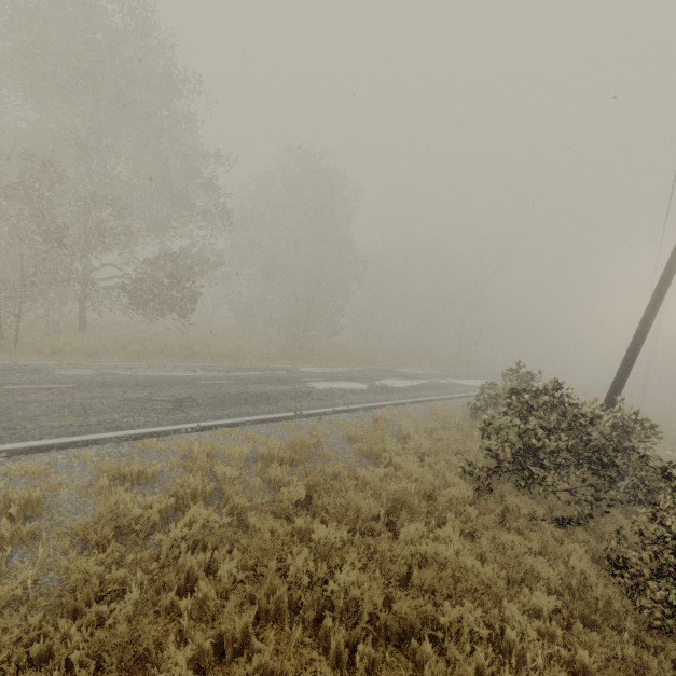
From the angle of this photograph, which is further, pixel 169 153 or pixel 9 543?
pixel 169 153

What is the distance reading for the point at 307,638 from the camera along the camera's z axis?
391 cm

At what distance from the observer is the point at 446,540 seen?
5733 millimetres

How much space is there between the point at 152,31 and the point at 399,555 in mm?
23327

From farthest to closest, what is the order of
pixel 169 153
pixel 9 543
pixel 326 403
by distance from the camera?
pixel 169 153 → pixel 326 403 → pixel 9 543

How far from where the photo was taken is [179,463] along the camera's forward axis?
7076 millimetres

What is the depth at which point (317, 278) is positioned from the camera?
26.9 metres

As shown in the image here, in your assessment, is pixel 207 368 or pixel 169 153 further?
pixel 169 153

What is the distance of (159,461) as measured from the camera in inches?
275

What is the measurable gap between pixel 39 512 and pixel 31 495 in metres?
0.34

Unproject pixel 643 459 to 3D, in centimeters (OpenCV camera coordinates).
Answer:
(469, 187, 529)

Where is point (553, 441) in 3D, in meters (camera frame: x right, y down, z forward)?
(4.42, 2.12, 7.06)

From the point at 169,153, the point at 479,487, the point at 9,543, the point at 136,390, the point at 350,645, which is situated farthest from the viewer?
the point at 169,153

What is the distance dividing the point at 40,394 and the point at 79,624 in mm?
7453

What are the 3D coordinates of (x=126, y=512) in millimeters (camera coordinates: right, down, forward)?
(-2927, 2421, 4783)

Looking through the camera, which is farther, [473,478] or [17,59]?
[17,59]

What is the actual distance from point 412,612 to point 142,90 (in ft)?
64.6

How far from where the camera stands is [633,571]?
14.9 feet

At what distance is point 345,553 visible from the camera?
15.2ft
